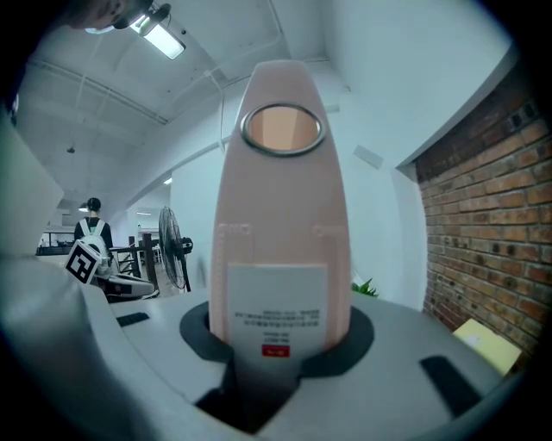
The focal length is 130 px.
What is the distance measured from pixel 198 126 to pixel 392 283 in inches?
104.01

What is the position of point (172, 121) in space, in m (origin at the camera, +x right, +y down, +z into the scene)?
(-1.871, -1.740, 1.620)

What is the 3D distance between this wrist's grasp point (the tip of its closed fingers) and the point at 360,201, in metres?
0.991

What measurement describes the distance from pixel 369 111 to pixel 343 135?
287mm

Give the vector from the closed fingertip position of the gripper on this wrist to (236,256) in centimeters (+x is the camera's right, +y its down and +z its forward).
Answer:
(-1.2, -3.6, -4.9)

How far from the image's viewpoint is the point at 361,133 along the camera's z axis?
0.766 m

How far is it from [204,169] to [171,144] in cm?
103.7

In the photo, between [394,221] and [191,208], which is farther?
[191,208]

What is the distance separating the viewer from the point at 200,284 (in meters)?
1.263

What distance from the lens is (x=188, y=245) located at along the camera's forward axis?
107.8 cm

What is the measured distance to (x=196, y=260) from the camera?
129.0cm

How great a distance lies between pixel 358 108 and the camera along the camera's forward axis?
0.753m

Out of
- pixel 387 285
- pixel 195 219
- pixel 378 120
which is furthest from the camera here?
pixel 195 219

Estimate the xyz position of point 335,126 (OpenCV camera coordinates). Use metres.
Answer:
(0.507, -0.798, 0.922)

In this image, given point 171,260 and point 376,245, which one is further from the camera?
point 171,260

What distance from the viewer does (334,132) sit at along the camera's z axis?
3.042ft

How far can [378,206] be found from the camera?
81.2 centimetres

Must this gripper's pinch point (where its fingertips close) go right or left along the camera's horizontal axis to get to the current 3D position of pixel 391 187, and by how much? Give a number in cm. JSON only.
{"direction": "right", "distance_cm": 79.3}

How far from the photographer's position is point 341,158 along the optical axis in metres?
0.908

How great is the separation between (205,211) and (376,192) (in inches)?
61.59

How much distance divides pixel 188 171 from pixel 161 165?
732 mm

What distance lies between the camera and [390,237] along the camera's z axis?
0.772 metres

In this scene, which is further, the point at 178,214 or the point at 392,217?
the point at 178,214

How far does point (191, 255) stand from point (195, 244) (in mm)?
163

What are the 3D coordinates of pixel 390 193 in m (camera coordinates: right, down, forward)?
(0.795, -0.180, 0.735)

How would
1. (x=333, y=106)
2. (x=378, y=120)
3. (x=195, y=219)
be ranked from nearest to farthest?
1. (x=378, y=120)
2. (x=333, y=106)
3. (x=195, y=219)

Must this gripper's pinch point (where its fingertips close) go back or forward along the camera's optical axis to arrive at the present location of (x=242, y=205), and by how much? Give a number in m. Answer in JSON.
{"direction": "back", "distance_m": 0.043}
